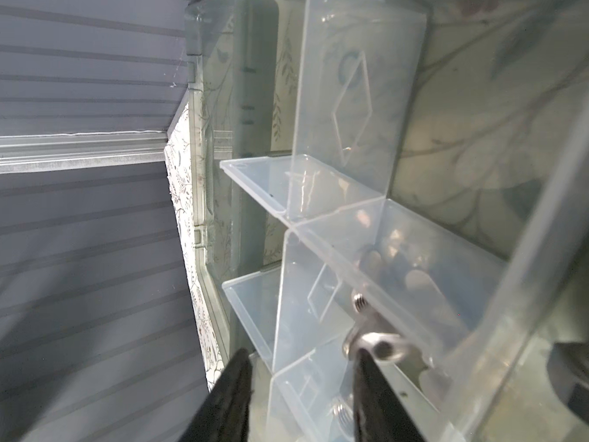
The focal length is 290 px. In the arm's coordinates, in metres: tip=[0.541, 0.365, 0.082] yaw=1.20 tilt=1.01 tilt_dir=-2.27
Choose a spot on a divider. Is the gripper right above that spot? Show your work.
Divider: at (320, 241)
Going straight down, the gripper lands at: (419, 301)
Gap right in the image ≈ -0.001 m
Gap up in the image ≈ 0.037 m
Image right, in the arm's axes = (cos(yaw), sin(yaw)) = (cos(1.20), sin(1.20)) = (0.362, 0.932)
Image up, in the arm's axes = (-sin(yaw), cos(yaw)) = (-0.932, 0.362)
Move = gap right · image right + gap up · image up = -0.001 · (0.362, 0.932) + 0.037 · (-0.932, 0.362) = (-0.035, 0.012) m
Goal = tip + move = (0.541, 0.365) + (-0.035, 0.012) = (0.506, 0.377) m
Length of the move = √((-0.035)² + 0.012²) = 0.037 m
Lined up (within 0.02 m)? 0.037 ≥ 0.02, so no
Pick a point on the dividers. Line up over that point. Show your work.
Dividers: at (351, 78)
Going straight down, the gripper lands at: (419, 301)
Gap right in the image ≈ -0.004 m
Gap up in the image ≈ 0.084 m
Image right, in the arm's axes = (cos(yaw), sin(yaw)) = (cos(1.20), sin(1.20)) = (0.362, 0.932)
Image up, in the arm's axes = (-sin(yaw), cos(yaw)) = (-0.932, 0.362)
Move = gap right · image right + gap up · image up = -0.004 · (0.362, 0.932) + 0.084 · (-0.932, 0.362) = (-0.080, 0.027) m
Goal = tip + move = (0.541, 0.365) + (-0.080, 0.027) = (0.461, 0.392) m
Length of the move = √((-0.080)² + 0.027²) = 0.084 m
Lined up already (within 0.02 m)? 0.084 ≥ 0.02, so no
